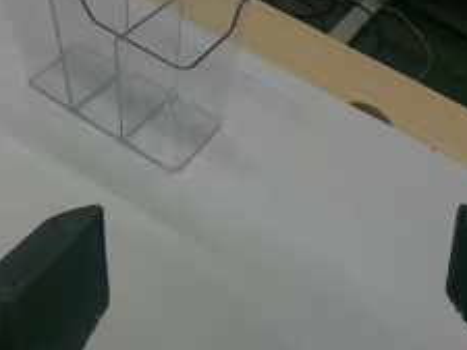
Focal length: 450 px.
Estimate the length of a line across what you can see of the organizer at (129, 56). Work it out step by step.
Physical size ≈ 13.4 cm
Edge pixels: (25, 63), (233, 63)
Apparent size = 233 − 25 = 208 px
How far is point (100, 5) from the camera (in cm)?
27.6
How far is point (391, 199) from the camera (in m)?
0.31
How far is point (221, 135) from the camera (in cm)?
31.2
